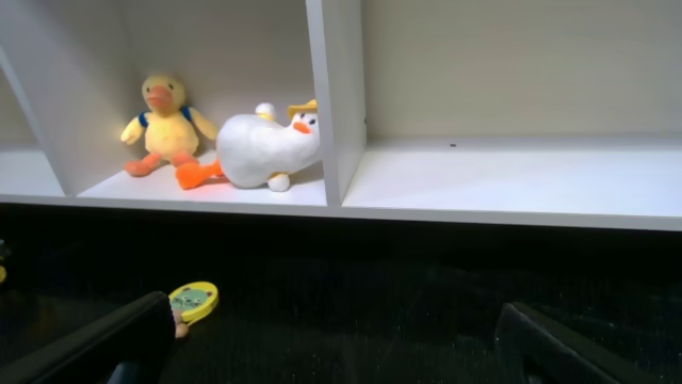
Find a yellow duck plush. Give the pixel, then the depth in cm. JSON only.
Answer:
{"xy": [164, 123], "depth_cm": 43.4}

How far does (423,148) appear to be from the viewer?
1.397 ft

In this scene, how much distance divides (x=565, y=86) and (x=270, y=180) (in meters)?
0.36

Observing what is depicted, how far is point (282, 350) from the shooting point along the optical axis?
0.29 meters

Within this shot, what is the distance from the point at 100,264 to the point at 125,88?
228 millimetres

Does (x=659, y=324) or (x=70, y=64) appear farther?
(x=70, y=64)

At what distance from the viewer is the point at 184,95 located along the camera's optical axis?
1.488 ft

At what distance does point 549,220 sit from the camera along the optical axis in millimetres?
276

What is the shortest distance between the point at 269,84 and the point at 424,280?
31.3cm

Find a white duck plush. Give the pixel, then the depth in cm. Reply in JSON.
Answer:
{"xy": [265, 149], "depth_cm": 33.1}

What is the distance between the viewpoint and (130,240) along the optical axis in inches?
18.43

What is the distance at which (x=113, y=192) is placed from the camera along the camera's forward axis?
384 millimetres

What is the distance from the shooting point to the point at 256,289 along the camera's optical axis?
0.36 meters

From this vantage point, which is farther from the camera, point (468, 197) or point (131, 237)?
point (131, 237)

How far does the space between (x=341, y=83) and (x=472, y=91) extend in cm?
20.2

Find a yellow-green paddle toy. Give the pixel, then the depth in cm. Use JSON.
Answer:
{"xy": [193, 302], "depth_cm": 33.5}

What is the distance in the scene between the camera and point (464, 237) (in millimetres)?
403

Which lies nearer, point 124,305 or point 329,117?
point 329,117

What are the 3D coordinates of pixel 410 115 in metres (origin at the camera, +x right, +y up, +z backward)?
(0.094, 0.105, -0.458)

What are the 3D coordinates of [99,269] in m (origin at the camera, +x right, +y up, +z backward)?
(-0.288, -0.089, -0.417)
